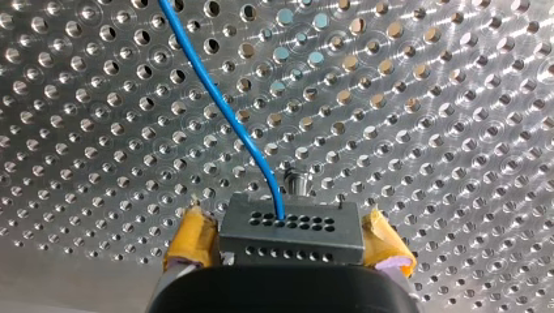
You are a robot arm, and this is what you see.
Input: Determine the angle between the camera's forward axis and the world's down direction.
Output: 28°
